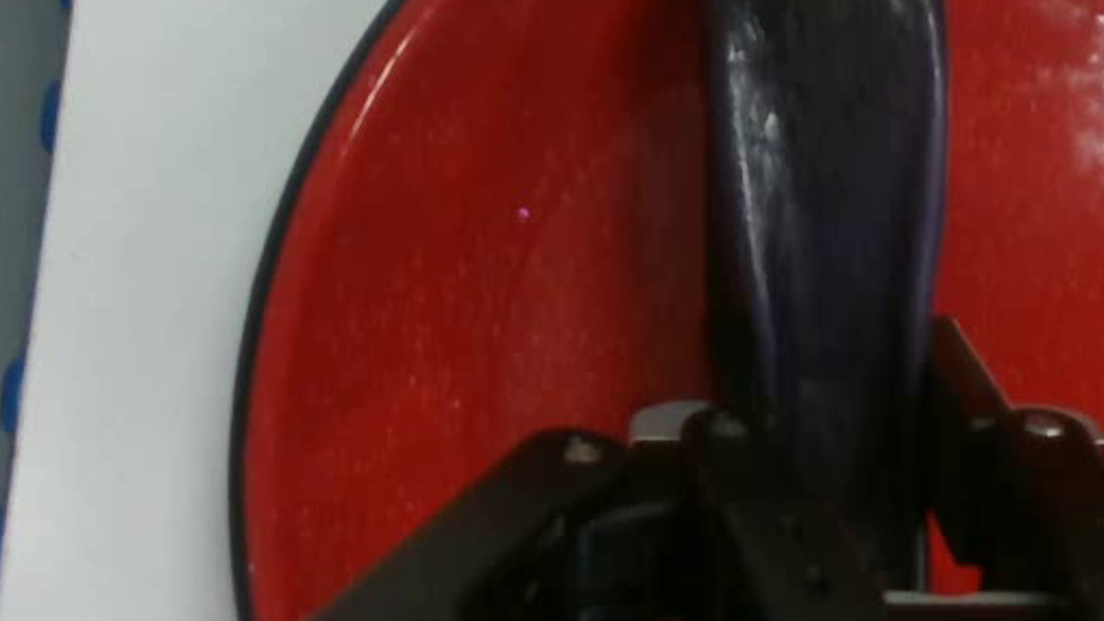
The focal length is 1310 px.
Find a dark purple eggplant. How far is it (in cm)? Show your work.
Location: (826, 16)
Edges: (716, 219), (942, 213)
Size in the image = sqrt((942 - 716)^2 + (219 - 213)^2) = 226 px
True size ≈ 3.3 cm
Depth = focal length * true size / size in the image = 1310 * 3.3 / 226 = 19.1 cm
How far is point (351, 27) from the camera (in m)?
0.25
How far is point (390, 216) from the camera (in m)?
0.22
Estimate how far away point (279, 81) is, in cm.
25.2
